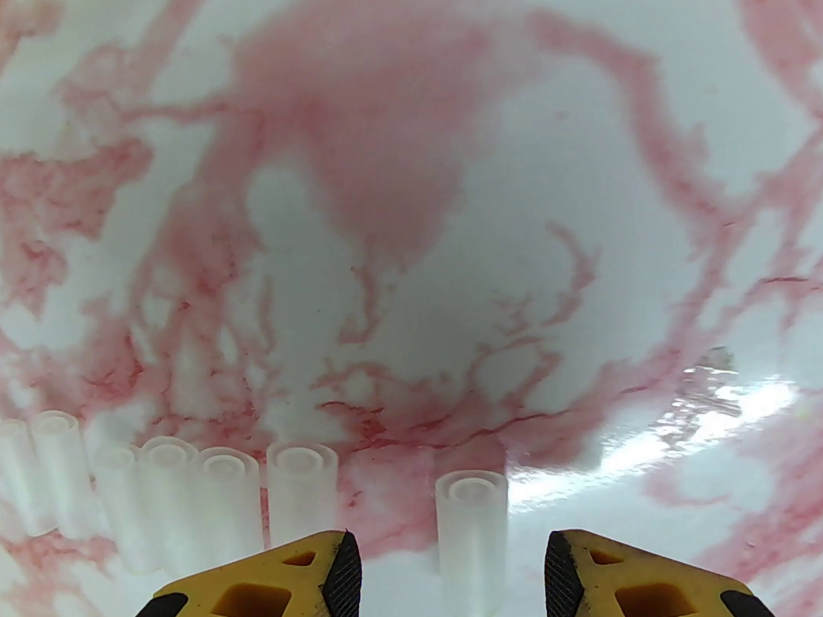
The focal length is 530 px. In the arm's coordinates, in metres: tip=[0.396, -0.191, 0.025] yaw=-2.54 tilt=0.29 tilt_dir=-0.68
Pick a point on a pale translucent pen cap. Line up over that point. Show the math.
Pale translucent pen cap: pixel (472, 498)
Where the gripper would land: (428, 488)
Offset right in the image ≈ 0.009 m
Offset up in the image ≈ 0.000 m
Image right, in the arm's axes = (cos(yaw), sin(yaw)) = (cos(-2.54), sin(-2.54)) = (-0.824, -0.566)
Image up, in the arm's axes = (-sin(yaw), cos(yaw)) = (0.566, -0.824)
Move = offset right * image right + offset up * image up = 0.009 * (-0.824, -0.566) + 0.000 * (0.566, -0.824) = (-0.007, -0.005) m
Goal = tip + move = (0.396, -0.191) + (-0.007, -0.005) = (0.389, -0.196) m
Distance to move = sqrt((-0.007)^2 + (-0.005)^2) = 0.009 m
Already lined up (within 0.02 m)? 0.009 < 0.02, so yes
